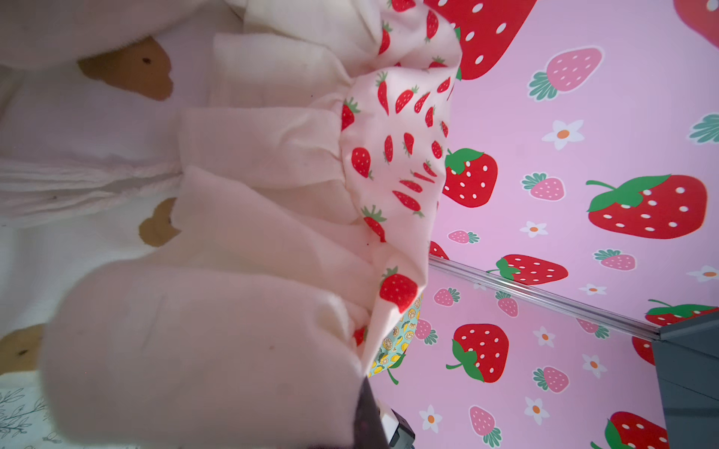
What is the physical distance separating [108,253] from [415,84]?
0.23 m

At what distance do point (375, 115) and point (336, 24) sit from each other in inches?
2.30

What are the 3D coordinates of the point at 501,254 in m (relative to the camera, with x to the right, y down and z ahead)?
(0.486, 0.067, 0.814)

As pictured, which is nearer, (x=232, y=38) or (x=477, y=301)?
(x=232, y=38)

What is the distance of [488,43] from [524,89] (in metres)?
0.10

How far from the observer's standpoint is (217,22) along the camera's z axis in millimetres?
149

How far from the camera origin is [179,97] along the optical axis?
0.467ft

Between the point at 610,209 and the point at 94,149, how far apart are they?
0.82 metres

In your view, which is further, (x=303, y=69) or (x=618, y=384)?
(x=618, y=384)

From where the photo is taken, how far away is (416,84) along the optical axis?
20.3cm

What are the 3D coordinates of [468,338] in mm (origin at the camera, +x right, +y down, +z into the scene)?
(387, 327, 832)

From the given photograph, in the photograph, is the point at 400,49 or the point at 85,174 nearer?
the point at 85,174

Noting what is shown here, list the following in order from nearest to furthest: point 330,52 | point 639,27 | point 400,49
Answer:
point 330,52 < point 400,49 < point 639,27

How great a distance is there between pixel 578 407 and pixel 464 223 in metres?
0.58

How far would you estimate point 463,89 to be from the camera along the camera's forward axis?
0.51 metres

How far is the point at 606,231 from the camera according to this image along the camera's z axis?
0.60 m

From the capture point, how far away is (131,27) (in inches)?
4.80

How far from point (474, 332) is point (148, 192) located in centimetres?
93.7

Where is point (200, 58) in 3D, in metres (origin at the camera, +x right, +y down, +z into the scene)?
(-0.087, -0.095, 0.146)

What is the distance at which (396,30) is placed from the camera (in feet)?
0.63

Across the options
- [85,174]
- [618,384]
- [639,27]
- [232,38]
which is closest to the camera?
[85,174]

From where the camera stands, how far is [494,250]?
813 millimetres

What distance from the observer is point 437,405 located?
74.7 cm
